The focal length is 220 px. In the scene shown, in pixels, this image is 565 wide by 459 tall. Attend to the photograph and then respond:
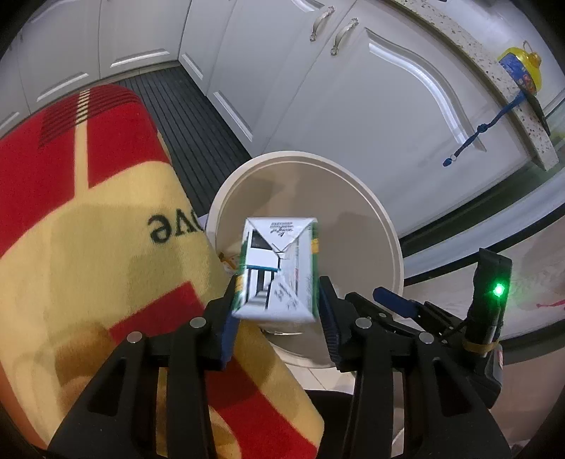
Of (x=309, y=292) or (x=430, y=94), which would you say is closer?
(x=309, y=292)

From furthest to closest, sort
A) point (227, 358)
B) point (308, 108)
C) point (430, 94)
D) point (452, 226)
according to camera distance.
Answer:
point (308, 108), point (452, 226), point (430, 94), point (227, 358)

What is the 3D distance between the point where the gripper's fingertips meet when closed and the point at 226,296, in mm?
42

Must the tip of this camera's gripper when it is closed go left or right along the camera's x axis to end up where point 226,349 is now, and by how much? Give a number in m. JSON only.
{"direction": "left", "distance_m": 0.020}

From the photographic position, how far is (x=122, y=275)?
0.092 m

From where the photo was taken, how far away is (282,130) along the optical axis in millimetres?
585

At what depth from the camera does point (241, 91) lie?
632mm

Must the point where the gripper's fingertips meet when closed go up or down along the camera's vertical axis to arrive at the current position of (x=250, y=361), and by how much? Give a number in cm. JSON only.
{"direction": "down", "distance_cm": 3.8}

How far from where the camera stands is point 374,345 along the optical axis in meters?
0.064

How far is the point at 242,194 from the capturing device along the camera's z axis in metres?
0.263

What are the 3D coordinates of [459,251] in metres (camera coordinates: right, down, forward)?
(0.290, 0.034, 0.261)

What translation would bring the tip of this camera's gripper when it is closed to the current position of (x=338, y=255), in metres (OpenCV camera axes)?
(0.111, 0.013, 0.269)

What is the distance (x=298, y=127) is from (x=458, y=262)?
1.599 ft

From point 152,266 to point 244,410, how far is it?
9.5 cm

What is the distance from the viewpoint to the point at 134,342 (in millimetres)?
60

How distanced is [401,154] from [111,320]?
47.5 centimetres

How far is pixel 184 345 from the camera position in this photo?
63 millimetres

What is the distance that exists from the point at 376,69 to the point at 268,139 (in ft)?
1.339

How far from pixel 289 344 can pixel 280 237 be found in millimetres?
155

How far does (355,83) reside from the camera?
35.6 cm

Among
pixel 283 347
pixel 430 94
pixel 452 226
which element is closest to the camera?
pixel 283 347

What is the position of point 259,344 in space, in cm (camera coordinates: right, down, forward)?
(-1.2, 6.6, 11.4)

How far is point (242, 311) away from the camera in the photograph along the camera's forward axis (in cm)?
8.7

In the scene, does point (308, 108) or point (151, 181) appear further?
point (308, 108)

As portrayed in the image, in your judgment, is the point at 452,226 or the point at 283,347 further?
the point at 452,226

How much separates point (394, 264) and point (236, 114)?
0.729 metres

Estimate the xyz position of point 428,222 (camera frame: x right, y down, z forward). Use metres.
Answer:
(0.313, -0.016, 0.378)
